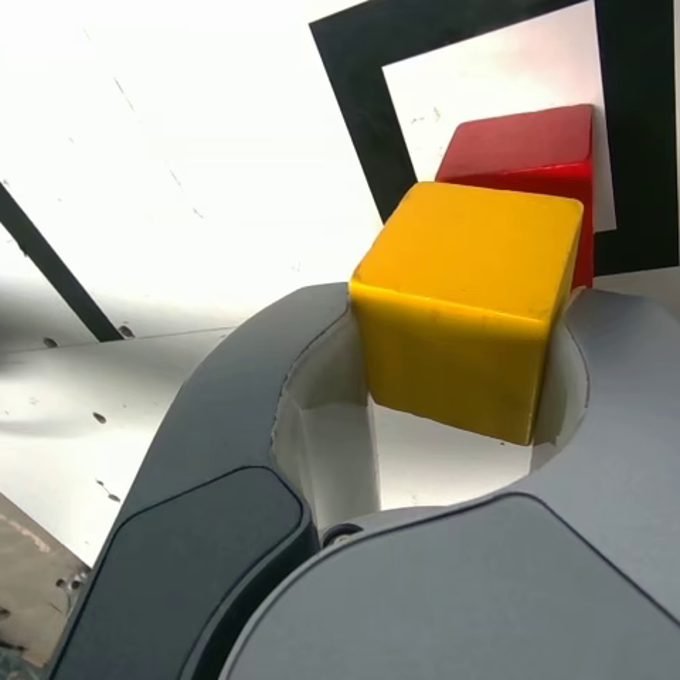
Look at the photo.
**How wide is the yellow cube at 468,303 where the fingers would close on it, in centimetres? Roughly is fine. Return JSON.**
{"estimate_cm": 4}

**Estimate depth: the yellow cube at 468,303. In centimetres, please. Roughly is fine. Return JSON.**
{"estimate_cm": 10}

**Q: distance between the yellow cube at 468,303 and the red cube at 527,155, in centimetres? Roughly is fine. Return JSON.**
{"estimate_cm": 7}

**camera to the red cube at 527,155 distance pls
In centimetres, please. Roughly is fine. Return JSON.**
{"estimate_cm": 14}

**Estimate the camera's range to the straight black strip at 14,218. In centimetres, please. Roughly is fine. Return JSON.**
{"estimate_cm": 26}

